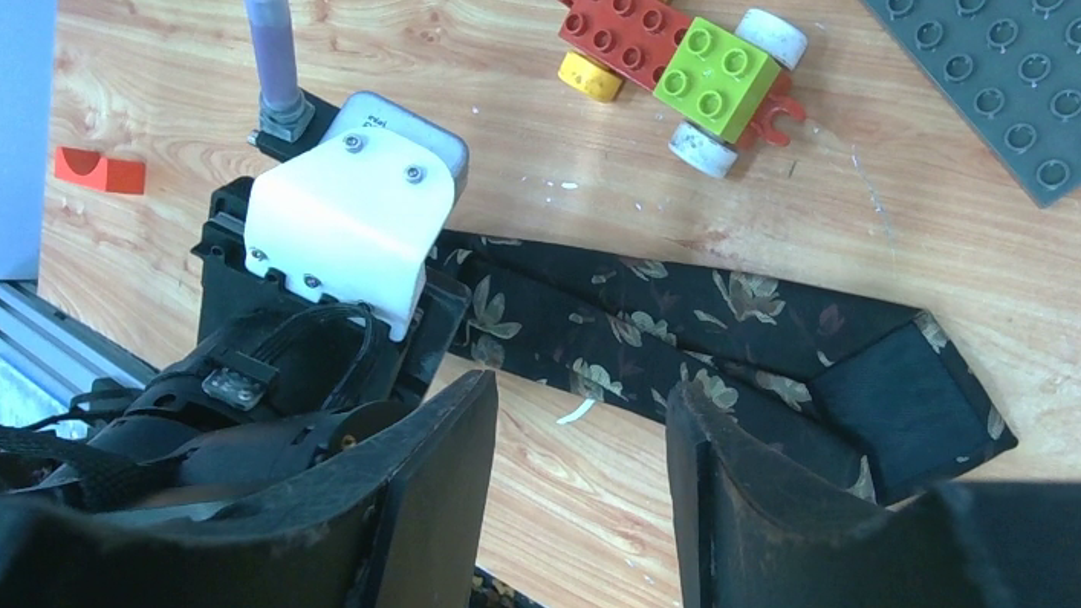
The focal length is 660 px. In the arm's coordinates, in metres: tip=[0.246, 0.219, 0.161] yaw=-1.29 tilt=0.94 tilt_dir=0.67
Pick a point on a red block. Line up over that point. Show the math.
Red block: at (626, 28)
Going straight down, the gripper lands at: (748, 339)
Offset right in the image ≈ -0.042 m
Offset up in the image ≈ 0.128 m
Image right, in the arm's axes = (cos(yaw), sin(yaw)) = (cos(-1.29), sin(-1.29)) = (0.277, -0.961)
Image up, in the arm's axes = (-sin(yaw), cos(yaw)) = (0.961, 0.277)
Move = offset right × image right + offset up × image up = -0.042 × (0.277, -0.961) + 0.128 × (0.961, 0.277) = (0.111, 0.076) m
Target = tip + move = (0.246, 0.219) + (0.111, 0.076) = (0.357, 0.295) m
Distance to move = √(0.111² + 0.076²) = 0.135 m
Lined up to begin with (within 0.02 m)? 0.135 ≥ 0.02, so no
